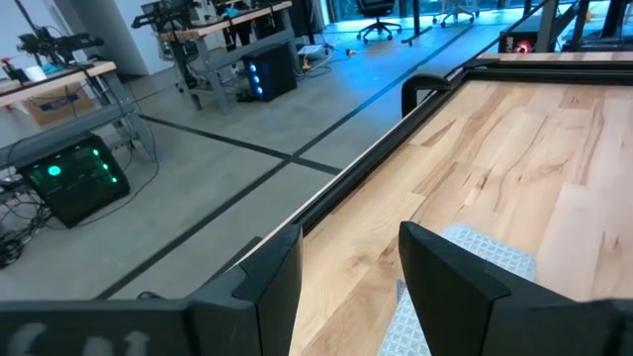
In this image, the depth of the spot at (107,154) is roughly 228 centimetres.
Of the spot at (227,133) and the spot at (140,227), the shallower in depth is the spot at (140,227).
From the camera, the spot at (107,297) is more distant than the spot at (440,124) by 101 centimetres.
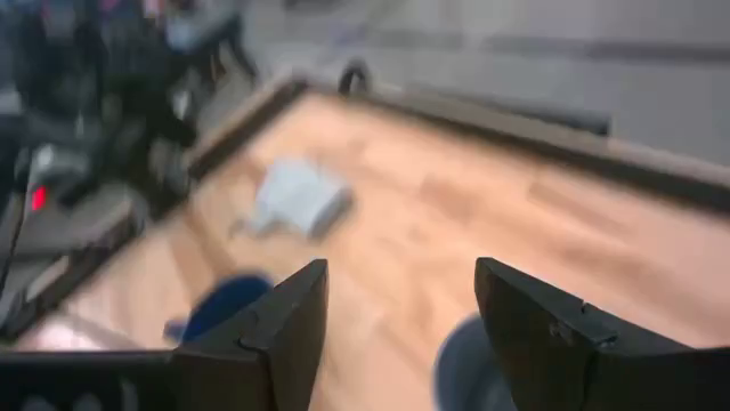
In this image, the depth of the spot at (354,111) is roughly 64 centimetres.
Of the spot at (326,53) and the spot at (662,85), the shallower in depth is the spot at (662,85).
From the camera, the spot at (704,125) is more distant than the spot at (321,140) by 65 centimetres.
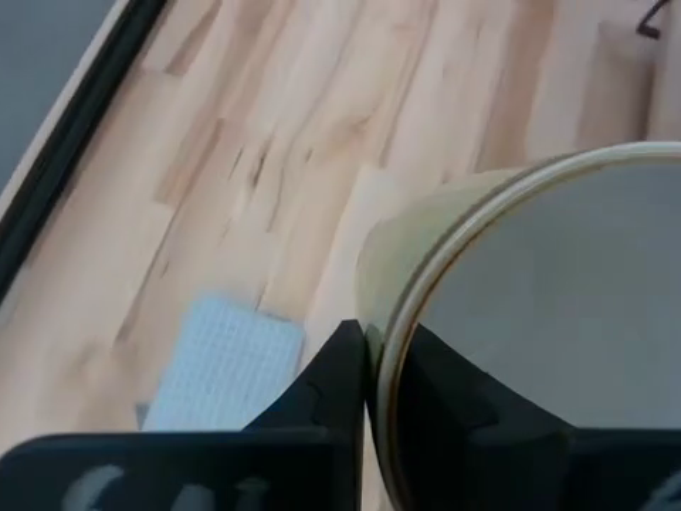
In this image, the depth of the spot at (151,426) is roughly 30 centimetres.
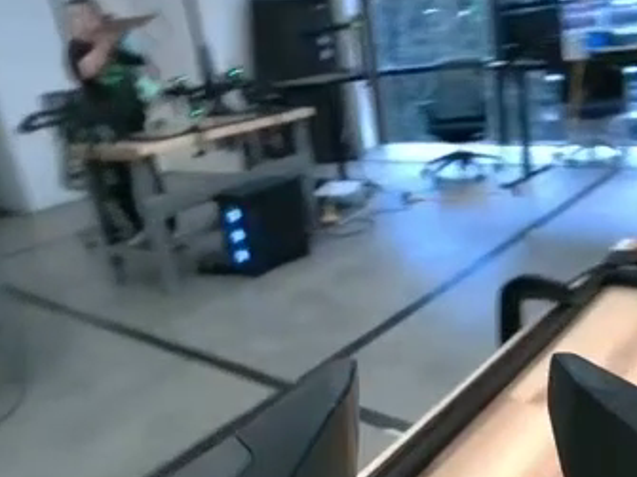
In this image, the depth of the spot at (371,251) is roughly 368 centimetres.
